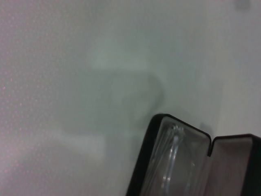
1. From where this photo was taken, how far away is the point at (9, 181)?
approx. 15.1 cm
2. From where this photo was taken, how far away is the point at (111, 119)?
approx. 19.0 cm
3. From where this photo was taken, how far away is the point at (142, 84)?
approx. 20.6 cm
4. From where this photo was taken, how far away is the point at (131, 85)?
approx. 20.0 cm
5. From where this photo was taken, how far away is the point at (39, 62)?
approx. 16.0 cm
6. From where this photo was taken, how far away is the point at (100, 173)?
approx. 18.5 cm
